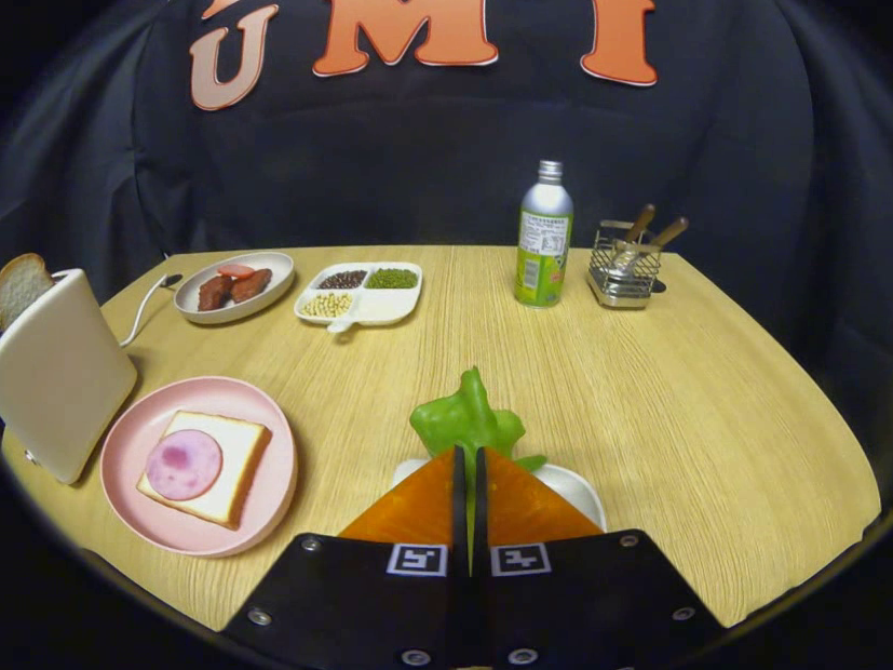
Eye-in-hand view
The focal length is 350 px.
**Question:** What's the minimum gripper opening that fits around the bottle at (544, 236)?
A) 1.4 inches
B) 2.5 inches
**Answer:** B

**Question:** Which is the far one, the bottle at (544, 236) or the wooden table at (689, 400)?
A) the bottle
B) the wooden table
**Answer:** A

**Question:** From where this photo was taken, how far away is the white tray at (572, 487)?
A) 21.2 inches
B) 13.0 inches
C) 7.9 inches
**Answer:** C

